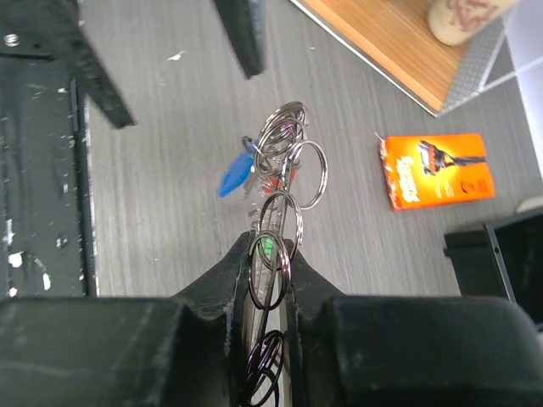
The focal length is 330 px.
1. Can you tell how far point (104, 49) is from the camera? Answer in mm.
Maybe 369 mm.
2. Is it more than 800 mm from the camera to point (345, 108)? Yes or no?
no
3. How far from the camera would you say point (449, 127) is? Answer in mm.
It's 522 mm away.
4. Is point (219, 243) farther from the camera than point (389, 175), or is it the other way around?
Farther: point (389, 175)
5. how far is point (389, 175) from point (104, 49) in real life
Answer in mm.
roughly 378 mm
6. What's the distance to point (226, 281) from the camera position? Answer in mm.
90 mm from the camera.
7. What's the z-distance of point (90, 86) from the camera? Answer in mm.
110 mm.
